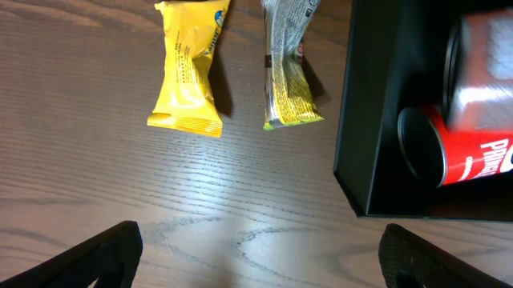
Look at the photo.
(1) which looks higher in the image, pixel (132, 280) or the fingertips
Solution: In the image, the fingertips appear higher than pixel (132, 280).
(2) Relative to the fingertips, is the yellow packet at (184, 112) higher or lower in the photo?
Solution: In the photo, the yellow packet at (184, 112) appears higher than the fingertips.
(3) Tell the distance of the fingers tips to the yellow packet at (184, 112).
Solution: Distance is 15.0 centimeters.
